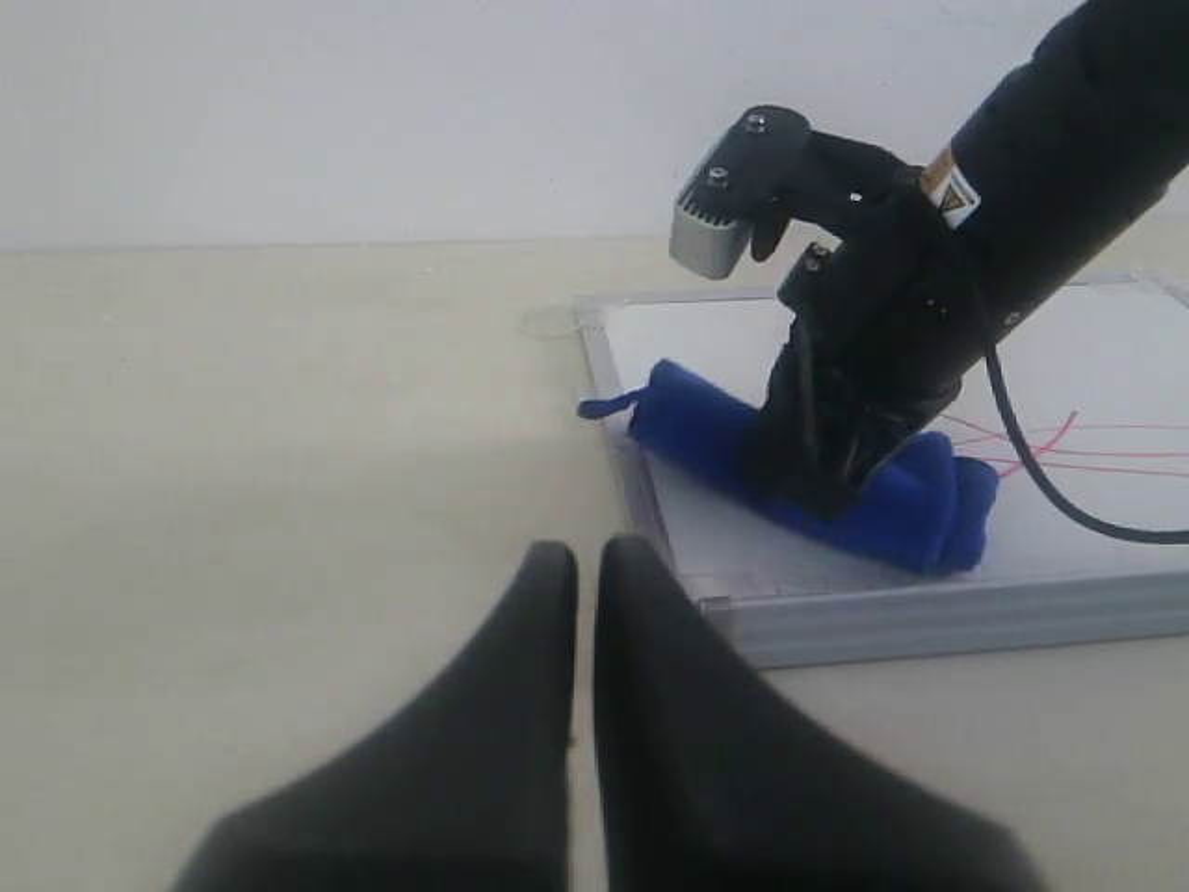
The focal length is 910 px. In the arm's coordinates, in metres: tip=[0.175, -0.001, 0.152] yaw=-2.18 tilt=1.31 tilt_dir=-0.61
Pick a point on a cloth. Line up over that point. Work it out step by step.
Cloth: at (903, 508)
Spot straight below the gripper: below the image
Offset right in the image ≈ 0.130 m
Offset up in the image ≈ 0.204 m
Image right, in the arm's axes = (cos(yaw), sin(yaw)) = (cos(-2.18), sin(-2.18)) = (-0.572, -0.820)
Image up, in the arm's axes = (-sin(yaw), cos(yaw)) = (0.820, -0.572)
Move = offset right * image right + offset up * image up = 0.130 * (-0.572, -0.820) + 0.204 * (0.820, -0.572) = (0.093, -0.223) m
New position = tip + move = (0.175, -0.001) + (0.093, -0.223) = (0.268, -0.224) m
Distance to move = sqrt(0.093^2 + (-0.223)^2) = 0.242 m
Lined up already (within 0.02 m)? 0.242 >= 0.02, so no
